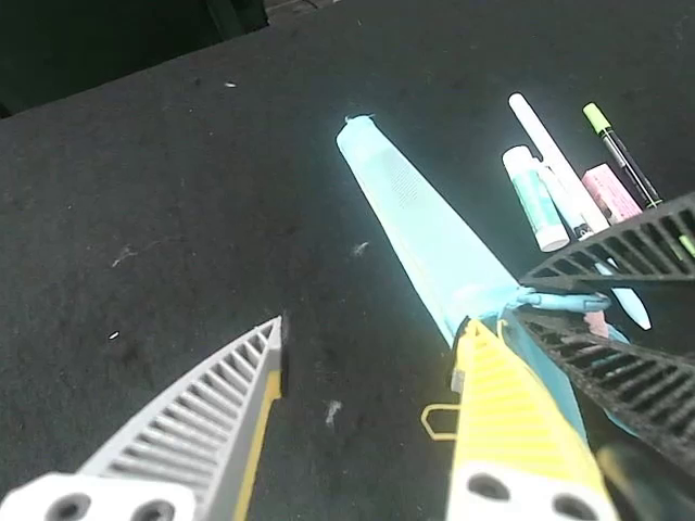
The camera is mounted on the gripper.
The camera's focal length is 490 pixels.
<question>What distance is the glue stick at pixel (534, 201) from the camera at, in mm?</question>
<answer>319mm from the camera.</answer>
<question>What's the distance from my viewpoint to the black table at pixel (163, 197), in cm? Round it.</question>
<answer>Around 40cm.</answer>
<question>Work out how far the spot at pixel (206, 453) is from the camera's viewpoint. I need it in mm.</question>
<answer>I'd say 84mm.</answer>
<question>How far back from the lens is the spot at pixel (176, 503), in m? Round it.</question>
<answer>Depth: 0.07m.</answer>
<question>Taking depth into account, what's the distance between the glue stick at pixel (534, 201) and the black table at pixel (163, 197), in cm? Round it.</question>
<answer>Somewhere around 28cm.</answer>
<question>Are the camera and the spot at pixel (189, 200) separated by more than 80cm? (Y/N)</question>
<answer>N</answer>
